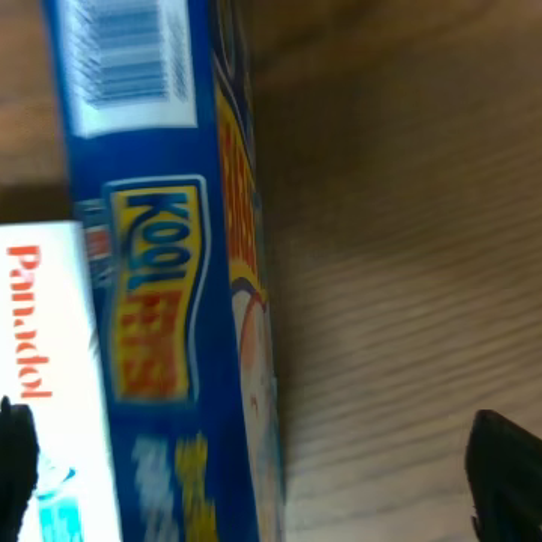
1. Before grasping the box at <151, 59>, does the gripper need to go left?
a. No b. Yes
b
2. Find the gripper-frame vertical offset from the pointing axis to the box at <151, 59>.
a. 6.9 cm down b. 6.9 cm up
b
